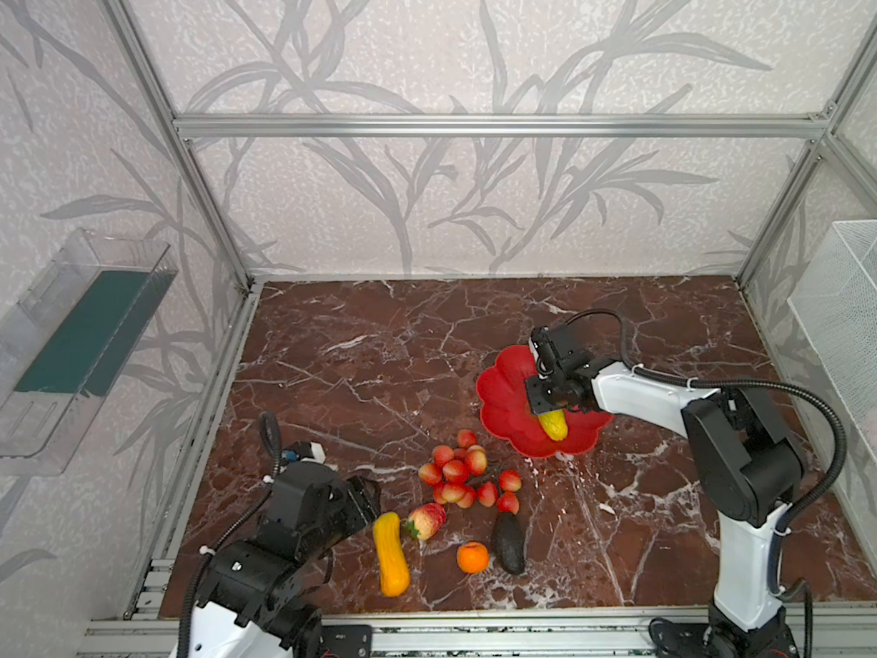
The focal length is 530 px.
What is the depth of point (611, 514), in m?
0.89
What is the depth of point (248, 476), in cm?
93.0
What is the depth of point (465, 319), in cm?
116.9
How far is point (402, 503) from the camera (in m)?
0.90
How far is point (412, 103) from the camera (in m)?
0.95
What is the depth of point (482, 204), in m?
1.13
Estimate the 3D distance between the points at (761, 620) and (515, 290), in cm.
76.8
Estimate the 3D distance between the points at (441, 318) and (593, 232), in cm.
39.6
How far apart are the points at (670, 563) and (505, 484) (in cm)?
28.9
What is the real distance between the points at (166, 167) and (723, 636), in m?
1.16
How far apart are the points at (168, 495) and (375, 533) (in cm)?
41.8
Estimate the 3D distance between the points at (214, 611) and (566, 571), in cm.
52.2
